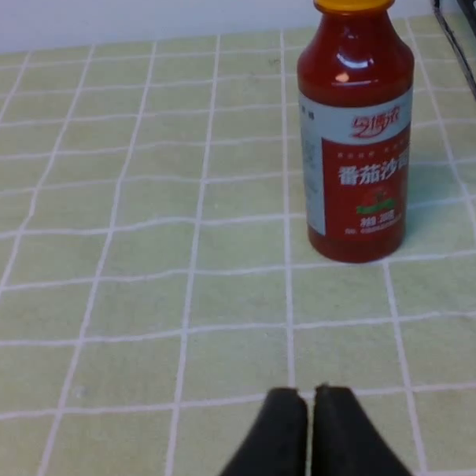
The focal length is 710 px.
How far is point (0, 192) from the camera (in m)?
0.419
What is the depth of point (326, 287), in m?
0.341
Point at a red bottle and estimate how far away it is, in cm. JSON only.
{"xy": [354, 65], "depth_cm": 29.3}
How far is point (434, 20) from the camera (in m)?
0.549
